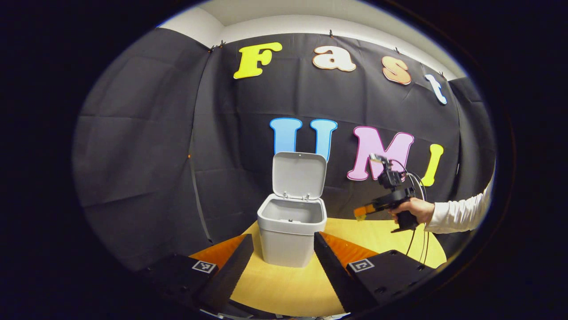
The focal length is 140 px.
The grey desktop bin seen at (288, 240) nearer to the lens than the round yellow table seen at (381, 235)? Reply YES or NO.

YES

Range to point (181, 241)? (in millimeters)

600mm

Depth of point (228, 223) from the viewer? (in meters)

0.916m

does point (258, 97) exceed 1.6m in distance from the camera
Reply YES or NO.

NO

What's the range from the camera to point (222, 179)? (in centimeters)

84.4cm

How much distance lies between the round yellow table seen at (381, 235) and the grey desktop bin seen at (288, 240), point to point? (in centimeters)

62.5cm

